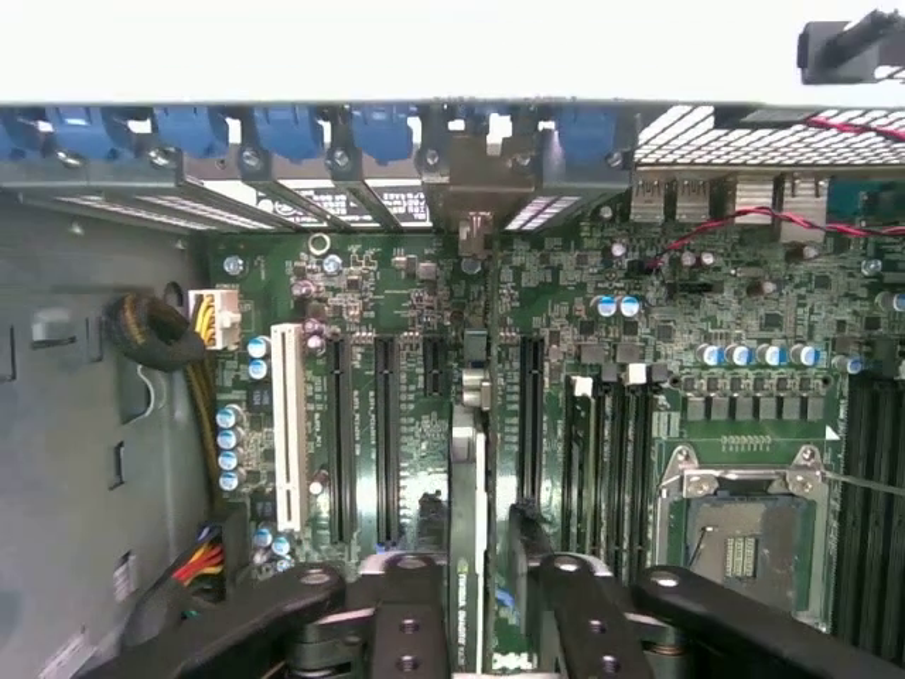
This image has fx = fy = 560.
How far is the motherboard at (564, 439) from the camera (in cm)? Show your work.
Real span ≈ 27.1 cm
Edge pixels: (221, 462), (846, 422)
Span in the image = √((846 − 221)² + (462 − 422)²) = 626 px
Depth = focal length × real span / span in the image = 560 × 27.1 / 626 = 24.2 cm
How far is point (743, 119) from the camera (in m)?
0.10
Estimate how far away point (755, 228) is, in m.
0.23
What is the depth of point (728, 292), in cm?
23.6
